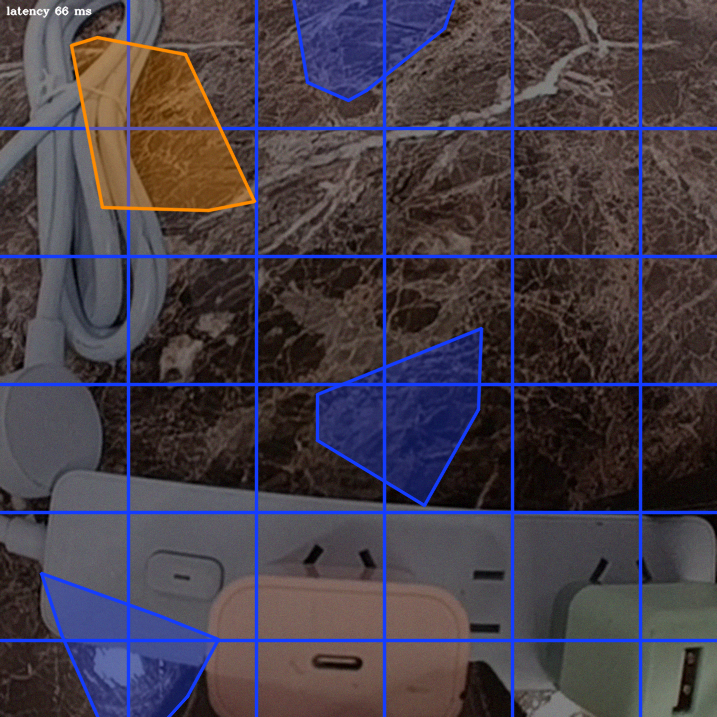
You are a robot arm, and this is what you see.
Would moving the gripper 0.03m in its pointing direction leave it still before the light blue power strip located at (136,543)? Yes
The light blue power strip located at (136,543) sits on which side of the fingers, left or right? Left for the light blue power strip located at (136,543).
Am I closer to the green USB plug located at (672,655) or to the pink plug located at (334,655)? The nearer one: the pink plug.
